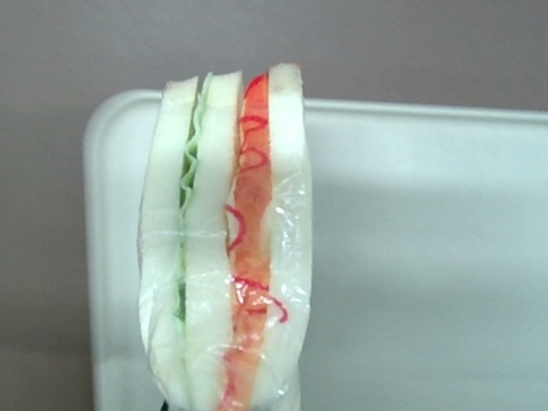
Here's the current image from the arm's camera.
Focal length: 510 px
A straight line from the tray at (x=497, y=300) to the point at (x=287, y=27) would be 207 millimeters long.
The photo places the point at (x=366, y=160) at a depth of 299 millimeters.
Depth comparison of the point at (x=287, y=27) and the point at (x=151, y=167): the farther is the point at (x=287, y=27).
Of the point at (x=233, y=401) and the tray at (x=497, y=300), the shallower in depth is the point at (x=233, y=401).
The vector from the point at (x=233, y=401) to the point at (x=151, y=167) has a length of 72 millimeters.
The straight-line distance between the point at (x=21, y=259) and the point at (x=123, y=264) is 64 millimeters.
